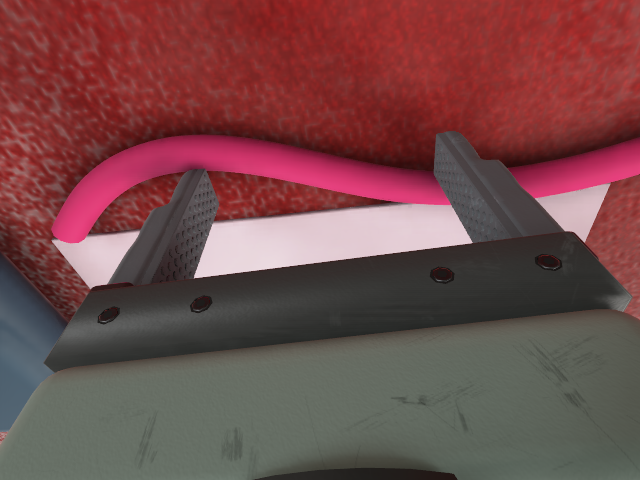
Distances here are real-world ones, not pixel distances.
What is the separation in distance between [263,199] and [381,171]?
0.208 feet

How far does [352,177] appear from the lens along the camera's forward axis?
159 millimetres

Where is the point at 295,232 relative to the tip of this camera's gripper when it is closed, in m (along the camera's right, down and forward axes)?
(-0.014, 0.027, 0.034)

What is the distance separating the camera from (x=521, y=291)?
6.5 cm

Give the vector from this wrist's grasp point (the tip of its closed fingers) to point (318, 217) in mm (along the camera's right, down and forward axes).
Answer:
(-1, 20, 27)

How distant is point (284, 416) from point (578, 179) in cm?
16.7

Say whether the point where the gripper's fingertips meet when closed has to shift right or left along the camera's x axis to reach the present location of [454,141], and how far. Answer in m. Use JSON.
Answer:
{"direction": "right", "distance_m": 0.053}

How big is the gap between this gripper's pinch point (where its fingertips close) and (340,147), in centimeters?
1.6

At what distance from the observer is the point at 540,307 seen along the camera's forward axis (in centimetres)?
6.2

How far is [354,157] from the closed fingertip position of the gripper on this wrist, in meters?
0.019

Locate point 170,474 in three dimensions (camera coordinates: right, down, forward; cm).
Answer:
(-2.1, 3.3, 4.9)

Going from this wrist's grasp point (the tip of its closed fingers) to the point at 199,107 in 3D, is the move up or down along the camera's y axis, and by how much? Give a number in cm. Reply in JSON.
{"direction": "up", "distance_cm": 2.7}

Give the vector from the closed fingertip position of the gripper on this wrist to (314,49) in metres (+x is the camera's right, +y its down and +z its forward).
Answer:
(-0.003, -0.044, -0.021)

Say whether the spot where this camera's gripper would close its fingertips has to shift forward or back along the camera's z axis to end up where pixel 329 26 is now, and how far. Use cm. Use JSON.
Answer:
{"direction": "back", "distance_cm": 2.6}

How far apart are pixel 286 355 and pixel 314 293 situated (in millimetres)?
15

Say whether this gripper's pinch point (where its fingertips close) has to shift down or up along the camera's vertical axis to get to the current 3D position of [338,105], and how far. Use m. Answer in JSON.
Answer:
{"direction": "up", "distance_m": 0.027}

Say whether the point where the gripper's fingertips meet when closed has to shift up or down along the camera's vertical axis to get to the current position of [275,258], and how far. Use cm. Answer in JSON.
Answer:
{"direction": "down", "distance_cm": 4.2}

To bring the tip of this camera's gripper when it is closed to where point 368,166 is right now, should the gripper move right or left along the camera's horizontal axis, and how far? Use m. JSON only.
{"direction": "right", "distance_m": 0.022}

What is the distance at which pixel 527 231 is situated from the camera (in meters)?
0.095

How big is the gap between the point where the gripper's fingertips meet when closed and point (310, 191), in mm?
22
